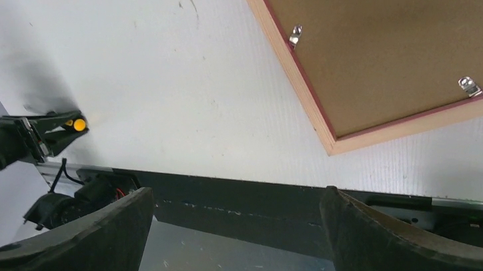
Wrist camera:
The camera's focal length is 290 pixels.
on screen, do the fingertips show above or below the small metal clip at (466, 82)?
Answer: In the shot, the fingertips are below the small metal clip at (466, 82).
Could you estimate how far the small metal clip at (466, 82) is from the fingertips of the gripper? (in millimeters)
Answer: I estimate 211 mm.
